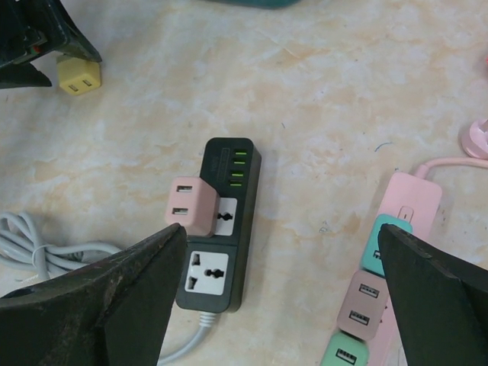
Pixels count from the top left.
**Quick check: fingertips to the yellow plug near [78, 72], along the approach axis, how far, in mm?**
268

**The yellow plug near [78, 72], left or right of the fingertips, and how much, in mm? Count right as positive.**
-247

**How far is the pink plug near [485, 139] displaced sideways from the gripper fingers, in mm? Count right as positive.**
176

